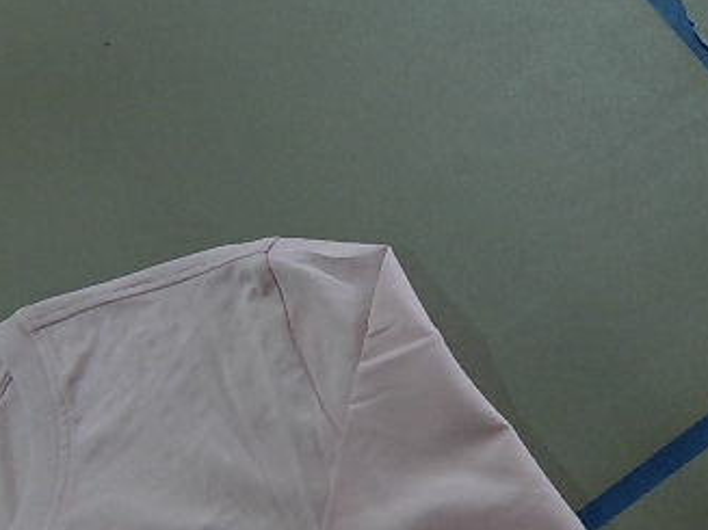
From the viewpoint of this photo, the spot at [167, 234] is 18.9 inches away.
The scene depth at the spot at [245, 414] is 17.4 inches.
The spot at [436, 489] has a depth from the camera of 15.7 inches.
Along the camera's viewing axis, the spot at [507, 351] is 15.9 inches out.
Seen from the camera, the spot at [572, 72] lies at a depth of 16.5 inches.
The camera is separated from the spot at [538, 403] by 15.5 inches.
The spot at [429, 524] appears at a camera distance of 15.6 inches.
